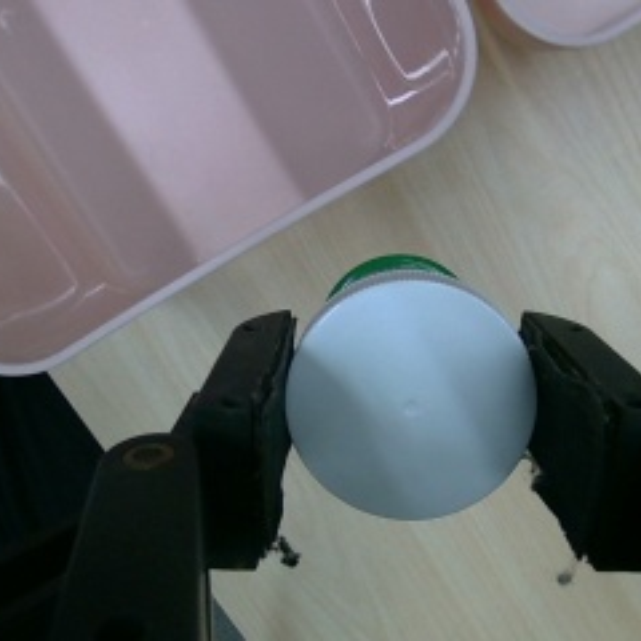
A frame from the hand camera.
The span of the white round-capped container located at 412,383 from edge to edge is 1.5 inches.
